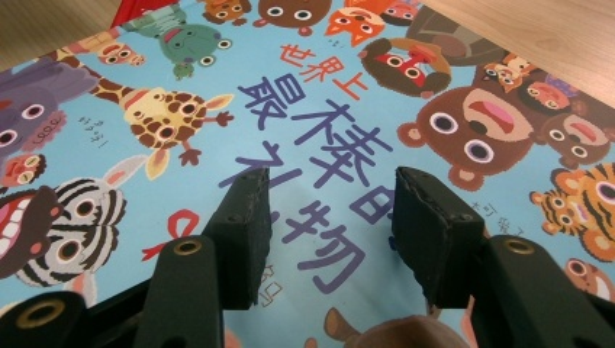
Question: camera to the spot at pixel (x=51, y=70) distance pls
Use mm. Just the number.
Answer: 153

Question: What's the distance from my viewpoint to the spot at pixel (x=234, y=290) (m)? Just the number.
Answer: 0.068

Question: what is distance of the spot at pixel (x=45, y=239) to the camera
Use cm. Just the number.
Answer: 10.8

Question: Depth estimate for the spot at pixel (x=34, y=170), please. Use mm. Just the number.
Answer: 123

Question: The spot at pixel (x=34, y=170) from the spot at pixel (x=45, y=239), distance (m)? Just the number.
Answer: 0.033

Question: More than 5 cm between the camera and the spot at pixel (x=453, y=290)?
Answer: yes

